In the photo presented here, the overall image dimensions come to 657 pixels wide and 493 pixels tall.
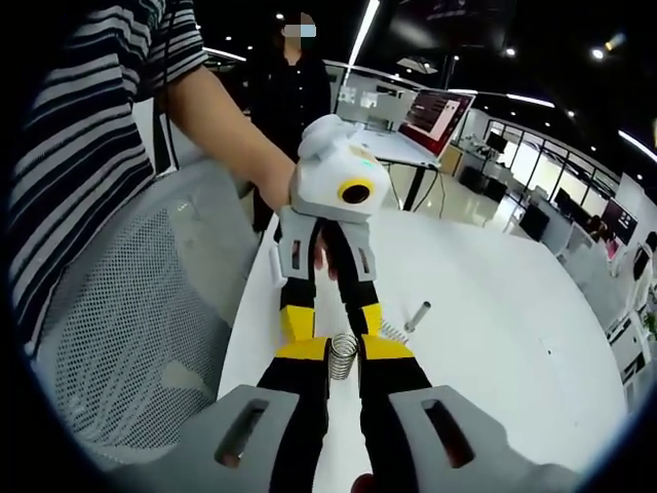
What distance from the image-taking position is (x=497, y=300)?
366 millimetres

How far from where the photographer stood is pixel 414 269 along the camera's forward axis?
15.76 inches

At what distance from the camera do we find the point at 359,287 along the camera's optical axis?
7.25 inches

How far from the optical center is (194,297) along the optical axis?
0.726 feet

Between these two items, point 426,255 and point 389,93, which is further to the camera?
point 389,93

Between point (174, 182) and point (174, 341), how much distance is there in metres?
0.19

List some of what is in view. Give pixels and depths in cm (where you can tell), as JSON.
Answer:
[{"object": "mesh chair", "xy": [132, 308]}, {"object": "steel spring", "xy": [344, 357], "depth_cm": 11.4}]

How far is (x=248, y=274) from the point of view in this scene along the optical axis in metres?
0.33

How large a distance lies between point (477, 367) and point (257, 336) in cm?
32.0

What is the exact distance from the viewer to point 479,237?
1.936 ft

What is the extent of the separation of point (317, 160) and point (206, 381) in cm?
27.4

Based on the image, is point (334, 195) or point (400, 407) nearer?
point (400, 407)

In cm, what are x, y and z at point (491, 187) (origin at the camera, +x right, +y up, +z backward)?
(346.8, 124.4, -388.4)

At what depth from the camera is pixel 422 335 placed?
28.0cm

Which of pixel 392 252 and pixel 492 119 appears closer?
pixel 392 252

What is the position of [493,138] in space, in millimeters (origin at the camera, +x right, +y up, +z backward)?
(3349, 2242, -3363)

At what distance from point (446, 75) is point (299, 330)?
3.138ft

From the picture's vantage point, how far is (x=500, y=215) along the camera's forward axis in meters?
3.44
